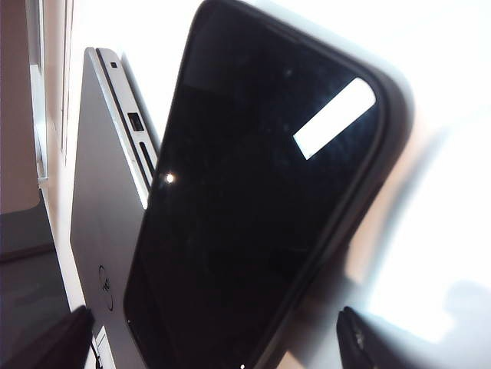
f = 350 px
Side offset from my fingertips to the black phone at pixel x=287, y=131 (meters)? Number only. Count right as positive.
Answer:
+0.018
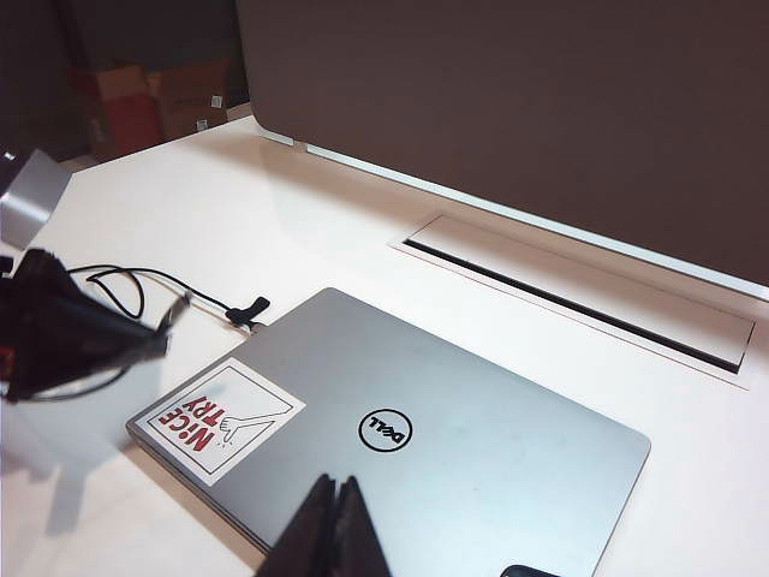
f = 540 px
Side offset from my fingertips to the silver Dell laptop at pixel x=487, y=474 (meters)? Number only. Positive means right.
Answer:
+0.071
